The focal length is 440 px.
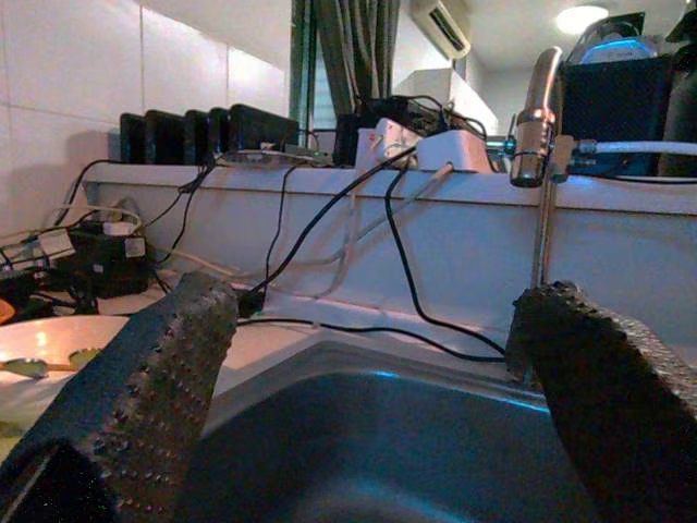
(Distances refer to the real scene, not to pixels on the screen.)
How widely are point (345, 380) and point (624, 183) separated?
365 mm

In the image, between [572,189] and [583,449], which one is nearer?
[583,449]

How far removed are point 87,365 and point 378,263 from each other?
542 mm

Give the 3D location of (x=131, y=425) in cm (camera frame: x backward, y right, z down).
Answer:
(-5.7, -2.8, 2.2)

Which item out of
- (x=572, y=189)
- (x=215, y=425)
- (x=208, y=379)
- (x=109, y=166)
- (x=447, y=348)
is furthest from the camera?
(x=109, y=166)

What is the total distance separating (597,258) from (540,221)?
8.7cm

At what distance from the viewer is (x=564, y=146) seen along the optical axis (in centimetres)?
28.4

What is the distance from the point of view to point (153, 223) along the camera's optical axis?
32.55 inches

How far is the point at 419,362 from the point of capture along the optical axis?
0.534 m

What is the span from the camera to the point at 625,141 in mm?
528

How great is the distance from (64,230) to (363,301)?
0.534 m

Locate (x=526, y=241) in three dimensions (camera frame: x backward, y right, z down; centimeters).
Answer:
(-50.3, 20.6, -1.8)

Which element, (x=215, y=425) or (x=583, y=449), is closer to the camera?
(x=583, y=449)

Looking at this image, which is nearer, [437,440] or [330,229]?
[437,440]

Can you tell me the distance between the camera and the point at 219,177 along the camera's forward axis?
720 millimetres

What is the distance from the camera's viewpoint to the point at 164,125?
0.845m

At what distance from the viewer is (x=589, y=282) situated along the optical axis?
0.484 meters

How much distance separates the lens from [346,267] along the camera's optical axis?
625mm

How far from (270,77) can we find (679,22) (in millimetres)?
1048

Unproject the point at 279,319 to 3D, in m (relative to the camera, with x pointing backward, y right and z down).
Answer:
(-0.651, -0.102, 0.094)

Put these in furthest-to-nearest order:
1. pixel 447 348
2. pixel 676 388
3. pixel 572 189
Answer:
pixel 447 348 → pixel 572 189 → pixel 676 388

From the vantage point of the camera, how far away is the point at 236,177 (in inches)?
27.56

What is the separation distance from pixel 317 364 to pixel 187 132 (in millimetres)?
533
